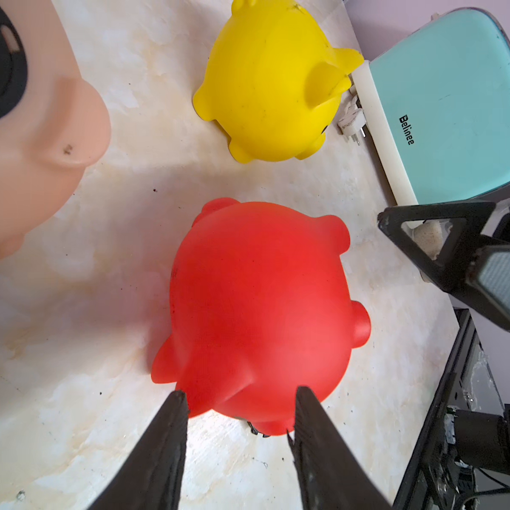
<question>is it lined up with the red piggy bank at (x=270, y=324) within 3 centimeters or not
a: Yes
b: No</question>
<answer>a</answer>
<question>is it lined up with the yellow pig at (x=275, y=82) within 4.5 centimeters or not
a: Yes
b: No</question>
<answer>b</answer>
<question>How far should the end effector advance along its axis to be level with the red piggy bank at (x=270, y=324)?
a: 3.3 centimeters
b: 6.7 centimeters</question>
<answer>a</answer>
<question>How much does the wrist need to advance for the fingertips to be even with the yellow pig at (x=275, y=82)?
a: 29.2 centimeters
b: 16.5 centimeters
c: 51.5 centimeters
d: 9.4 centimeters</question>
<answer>b</answer>
